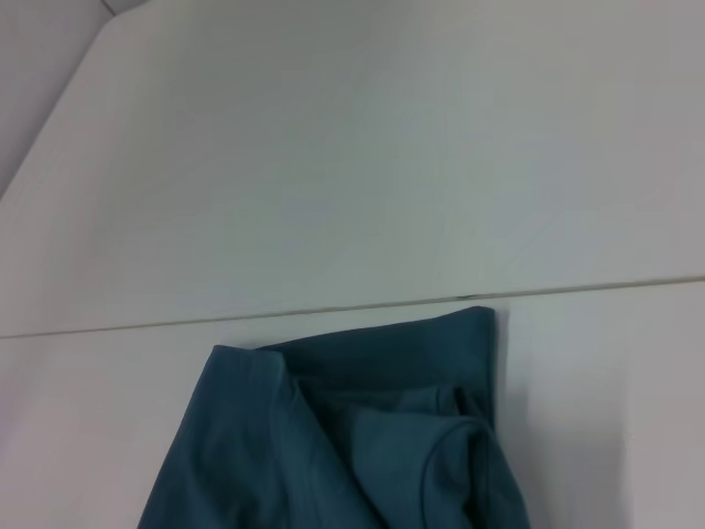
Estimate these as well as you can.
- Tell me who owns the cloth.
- I can't tell from the photo who owns it.
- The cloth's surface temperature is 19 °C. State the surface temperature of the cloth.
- 19 °C
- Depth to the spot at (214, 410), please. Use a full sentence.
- Relative to the camera, the spot at (214, 410) sits at a depth of 472 mm.
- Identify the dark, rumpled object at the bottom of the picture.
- It is a piece of folded teal fabric, possibly a garment.
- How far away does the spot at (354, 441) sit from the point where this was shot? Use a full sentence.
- The depth of the spot at (354, 441) is 394 mm.
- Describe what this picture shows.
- A crumpled dark teal cloth lies on a smooth white surface that has a thin seam running across it.
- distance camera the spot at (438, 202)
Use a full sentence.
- The range from the camera to the spot at (438, 202) is 507 mm.
